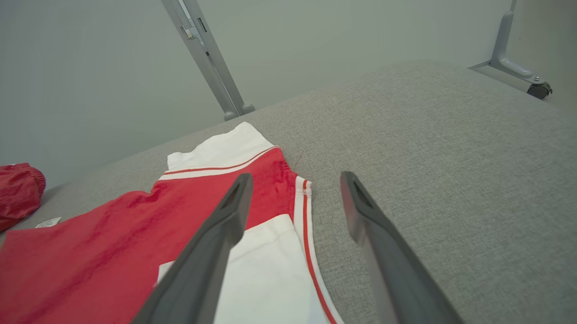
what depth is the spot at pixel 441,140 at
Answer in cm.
About 22.9 centimetres.
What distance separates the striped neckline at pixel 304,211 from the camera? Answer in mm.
About 205 millimetres.
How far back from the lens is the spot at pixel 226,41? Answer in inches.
About 23.6 inches.
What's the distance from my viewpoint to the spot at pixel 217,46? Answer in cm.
About 60.2 centimetres.
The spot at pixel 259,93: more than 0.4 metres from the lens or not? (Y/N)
Y.
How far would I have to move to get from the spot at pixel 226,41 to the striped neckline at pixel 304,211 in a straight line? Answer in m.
About 0.574 metres.
